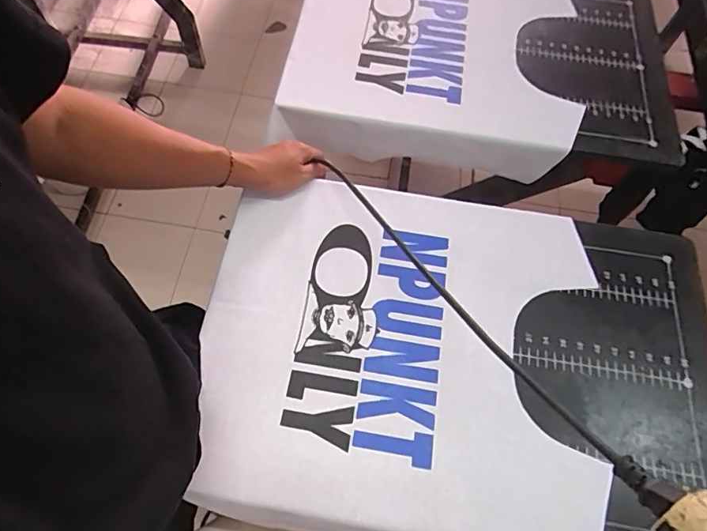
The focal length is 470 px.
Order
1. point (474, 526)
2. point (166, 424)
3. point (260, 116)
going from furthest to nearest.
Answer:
point (260, 116) > point (474, 526) > point (166, 424)

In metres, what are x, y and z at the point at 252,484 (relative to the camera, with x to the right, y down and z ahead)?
(-0.102, 0.222, 0.477)

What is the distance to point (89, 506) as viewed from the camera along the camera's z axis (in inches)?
11.47

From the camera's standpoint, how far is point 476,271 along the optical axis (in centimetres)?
60.1

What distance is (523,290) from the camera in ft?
1.93

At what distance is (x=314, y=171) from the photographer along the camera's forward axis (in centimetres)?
65.4

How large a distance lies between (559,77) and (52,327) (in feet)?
2.67

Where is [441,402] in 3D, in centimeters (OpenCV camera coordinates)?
(9.7, 15.1, 52.5)

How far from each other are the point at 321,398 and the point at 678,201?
0.72 meters

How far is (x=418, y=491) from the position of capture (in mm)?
483

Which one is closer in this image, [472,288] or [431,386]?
[431,386]

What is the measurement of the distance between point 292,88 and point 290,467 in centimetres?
54.4

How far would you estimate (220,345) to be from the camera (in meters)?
0.54

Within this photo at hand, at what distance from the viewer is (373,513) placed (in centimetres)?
47.2

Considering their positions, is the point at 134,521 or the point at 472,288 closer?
the point at 134,521

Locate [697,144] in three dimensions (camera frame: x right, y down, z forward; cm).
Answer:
(54.2, -19.1, 75.8)

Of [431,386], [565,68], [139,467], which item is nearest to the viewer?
[139,467]

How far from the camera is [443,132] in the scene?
27.62 inches

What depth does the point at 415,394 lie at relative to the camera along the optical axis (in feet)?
1.74

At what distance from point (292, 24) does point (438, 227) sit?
214.4 cm

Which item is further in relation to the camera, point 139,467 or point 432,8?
point 432,8

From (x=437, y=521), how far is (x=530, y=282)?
29.6 cm

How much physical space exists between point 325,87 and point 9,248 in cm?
59.9
